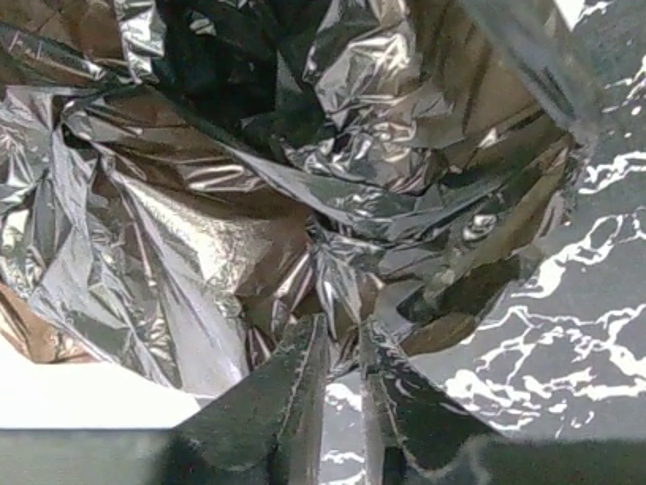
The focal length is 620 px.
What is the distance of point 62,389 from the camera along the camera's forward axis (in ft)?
2.302

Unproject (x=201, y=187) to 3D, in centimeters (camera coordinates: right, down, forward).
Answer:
(-3.4, -1.5, 17.8)

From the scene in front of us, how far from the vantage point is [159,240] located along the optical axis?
0.192 meters

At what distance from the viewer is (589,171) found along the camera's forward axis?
1.252 ft

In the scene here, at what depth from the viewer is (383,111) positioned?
13.0 centimetres

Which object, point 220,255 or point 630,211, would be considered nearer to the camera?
point 220,255

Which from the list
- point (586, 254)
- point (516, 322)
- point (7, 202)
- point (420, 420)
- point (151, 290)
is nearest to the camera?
point (420, 420)

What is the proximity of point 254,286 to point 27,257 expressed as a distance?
114 millimetres

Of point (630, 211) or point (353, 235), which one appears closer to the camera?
point (353, 235)

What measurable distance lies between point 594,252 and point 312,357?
335 millimetres

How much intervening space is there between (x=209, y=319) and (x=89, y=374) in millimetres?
597

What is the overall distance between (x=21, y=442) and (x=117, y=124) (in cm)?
16.2

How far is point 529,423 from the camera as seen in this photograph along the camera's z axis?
50.1cm

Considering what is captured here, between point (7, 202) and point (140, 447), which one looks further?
point (7, 202)

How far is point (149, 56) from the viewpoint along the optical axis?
0.174 metres

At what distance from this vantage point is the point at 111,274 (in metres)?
0.219

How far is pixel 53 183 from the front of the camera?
214 millimetres

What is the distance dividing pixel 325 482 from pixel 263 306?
59.7cm

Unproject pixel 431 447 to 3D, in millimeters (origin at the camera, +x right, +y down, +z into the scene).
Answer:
(13, 25, 73)

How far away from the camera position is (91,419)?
715mm

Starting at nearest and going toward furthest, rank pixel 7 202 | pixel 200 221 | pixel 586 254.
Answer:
pixel 200 221, pixel 7 202, pixel 586 254

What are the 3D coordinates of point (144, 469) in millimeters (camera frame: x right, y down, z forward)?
(-10, 13, 36)

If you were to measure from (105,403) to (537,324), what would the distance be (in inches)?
20.30
